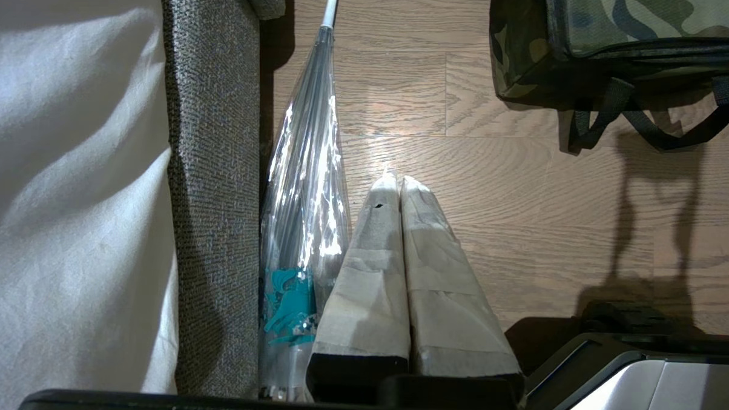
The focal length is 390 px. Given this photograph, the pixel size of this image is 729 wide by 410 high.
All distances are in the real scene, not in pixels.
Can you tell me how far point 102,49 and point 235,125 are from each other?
0.185m

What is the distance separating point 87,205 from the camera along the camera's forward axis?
193 millimetres

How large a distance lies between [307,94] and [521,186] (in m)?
0.342

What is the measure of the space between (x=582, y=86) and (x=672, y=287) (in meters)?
0.334

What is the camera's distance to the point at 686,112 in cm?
60.2

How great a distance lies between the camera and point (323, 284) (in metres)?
0.506

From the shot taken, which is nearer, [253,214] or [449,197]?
[253,214]

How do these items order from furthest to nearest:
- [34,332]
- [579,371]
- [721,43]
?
[721,43] → [579,371] → [34,332]

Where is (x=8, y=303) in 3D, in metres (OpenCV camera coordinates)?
(-0.136, 0.038, 0.149)

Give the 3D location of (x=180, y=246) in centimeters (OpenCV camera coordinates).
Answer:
(-13.6, 3.1, 28.6)

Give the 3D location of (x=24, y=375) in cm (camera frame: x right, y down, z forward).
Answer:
(-12.9, 6.5, 14.8)

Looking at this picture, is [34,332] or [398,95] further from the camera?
[398,95]

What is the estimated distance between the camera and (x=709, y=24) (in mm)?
429

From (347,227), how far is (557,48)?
0.339m

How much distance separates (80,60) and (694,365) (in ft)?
1.590

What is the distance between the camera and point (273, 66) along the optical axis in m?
0.598

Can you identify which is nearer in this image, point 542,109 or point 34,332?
point 34,332

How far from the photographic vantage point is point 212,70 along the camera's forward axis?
0.330 metres

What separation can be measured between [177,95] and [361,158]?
1.098ft

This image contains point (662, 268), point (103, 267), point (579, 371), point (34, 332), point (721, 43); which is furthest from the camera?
point (662, 268)

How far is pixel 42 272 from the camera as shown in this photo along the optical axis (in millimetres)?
164

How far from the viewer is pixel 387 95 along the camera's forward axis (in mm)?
600

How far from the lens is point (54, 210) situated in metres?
0.175
